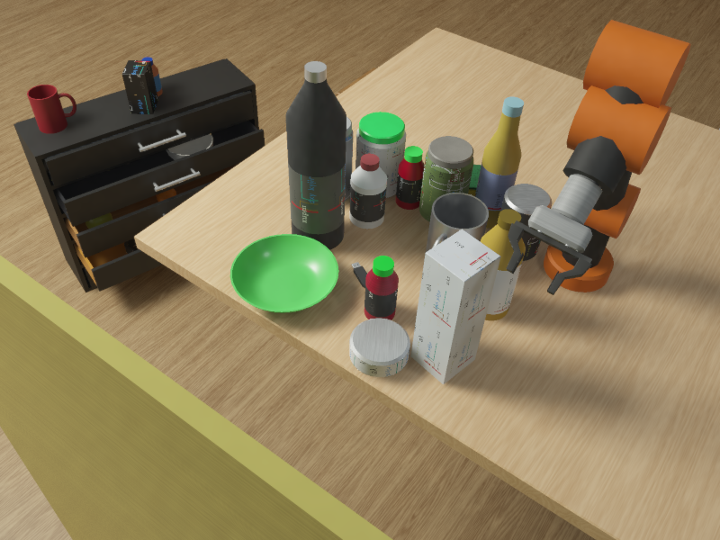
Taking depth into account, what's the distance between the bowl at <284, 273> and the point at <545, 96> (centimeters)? 75.1 centimetres
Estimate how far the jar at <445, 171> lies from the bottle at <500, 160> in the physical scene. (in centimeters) 8.7 centimetres
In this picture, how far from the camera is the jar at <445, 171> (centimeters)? 110.9 centimetres
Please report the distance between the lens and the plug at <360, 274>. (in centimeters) 109.9 centimetres
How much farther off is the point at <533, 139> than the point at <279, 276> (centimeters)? 28.6 centimetres
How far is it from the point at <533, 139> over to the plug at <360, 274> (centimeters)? 51.7 centimetres
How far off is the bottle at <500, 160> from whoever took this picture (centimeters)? 109.5 centimetres
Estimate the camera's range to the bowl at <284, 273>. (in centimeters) 110.1 centimetres
